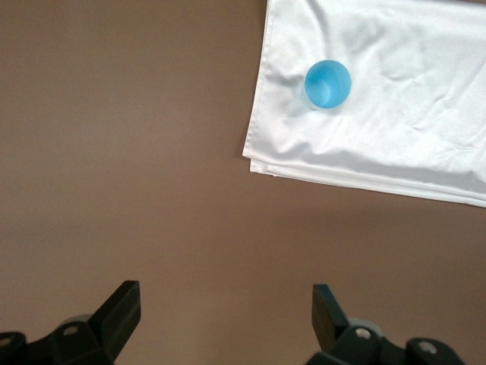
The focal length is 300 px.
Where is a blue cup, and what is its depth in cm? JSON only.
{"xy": [328, 79], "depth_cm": 52.4}
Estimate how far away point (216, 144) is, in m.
0.559
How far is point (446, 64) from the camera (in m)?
0.534
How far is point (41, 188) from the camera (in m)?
0.574
